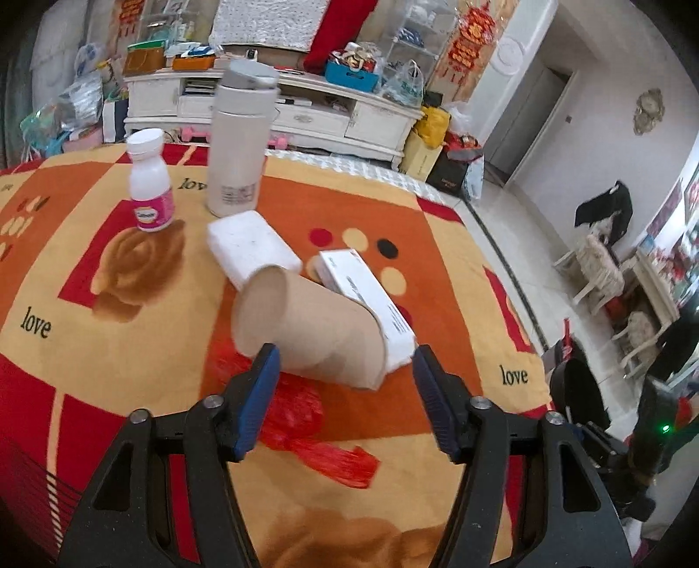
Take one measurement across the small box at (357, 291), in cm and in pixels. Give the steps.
Real size ≈ 12.6 cm
Edges: (328, 250), (408, 363)
Size in pixels = √((408 − 328)² + (363 − 250)²) = 138 px
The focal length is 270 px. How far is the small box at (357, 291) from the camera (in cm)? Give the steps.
Distance = focal length × real size / size in pixels = 270 × 12.6 / 138 = 24.7 cm
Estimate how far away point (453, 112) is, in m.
1.487
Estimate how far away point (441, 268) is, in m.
0.339
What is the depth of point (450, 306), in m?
0.299
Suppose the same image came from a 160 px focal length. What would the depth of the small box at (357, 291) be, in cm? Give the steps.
Distance = focal length × real size / size in pixels = 160 × 12.6 / 138 = 14.6 cm
